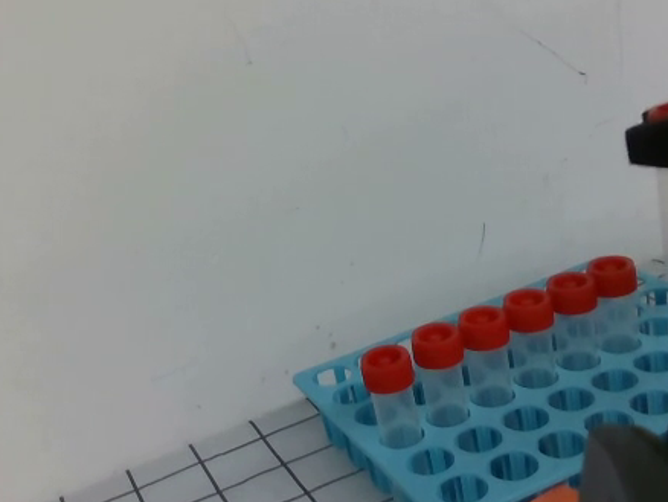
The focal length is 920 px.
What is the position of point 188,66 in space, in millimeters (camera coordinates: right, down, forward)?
(-97, -123, 615)

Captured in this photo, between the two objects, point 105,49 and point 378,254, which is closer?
point 105,49

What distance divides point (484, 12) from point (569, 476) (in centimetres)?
36.5

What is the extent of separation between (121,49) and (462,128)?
0.275m

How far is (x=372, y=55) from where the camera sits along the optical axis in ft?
2.217

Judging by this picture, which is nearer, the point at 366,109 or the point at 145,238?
the point at 145,238

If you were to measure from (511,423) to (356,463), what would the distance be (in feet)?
0.391

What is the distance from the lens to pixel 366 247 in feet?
2.353

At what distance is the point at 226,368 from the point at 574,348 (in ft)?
0.826

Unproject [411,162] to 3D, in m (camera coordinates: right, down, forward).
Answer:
(0.059, -0.068, 0.715)

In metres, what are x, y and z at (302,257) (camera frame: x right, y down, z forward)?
(-0.023, 0.005, 0.693)

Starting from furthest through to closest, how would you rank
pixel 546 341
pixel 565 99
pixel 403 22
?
pixel 565 99, pixel 403 22, pixel 546 341

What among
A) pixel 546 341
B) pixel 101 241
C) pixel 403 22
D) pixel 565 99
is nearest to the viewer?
pixel 546 341

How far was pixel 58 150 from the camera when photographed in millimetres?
591

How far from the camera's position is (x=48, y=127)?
584mm

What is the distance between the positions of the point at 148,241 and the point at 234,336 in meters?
0.101

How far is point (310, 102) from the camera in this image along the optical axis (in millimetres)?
663

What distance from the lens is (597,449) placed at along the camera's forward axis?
110 millimetres

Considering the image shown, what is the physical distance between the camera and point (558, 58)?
75.2cm

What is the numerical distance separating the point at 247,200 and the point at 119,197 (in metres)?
0.093

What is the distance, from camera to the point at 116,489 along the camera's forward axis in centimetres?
65.2

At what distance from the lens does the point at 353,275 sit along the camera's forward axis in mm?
718

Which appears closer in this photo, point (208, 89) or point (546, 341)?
point (546, 341)
